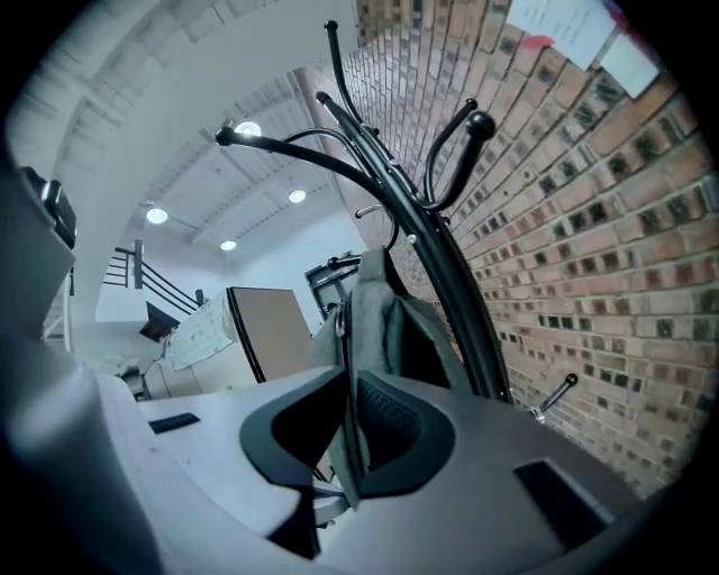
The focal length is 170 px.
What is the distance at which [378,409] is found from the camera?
0.078 meters

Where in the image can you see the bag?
[382,326]

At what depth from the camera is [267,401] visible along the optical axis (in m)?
0.058

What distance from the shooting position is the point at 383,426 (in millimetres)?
74
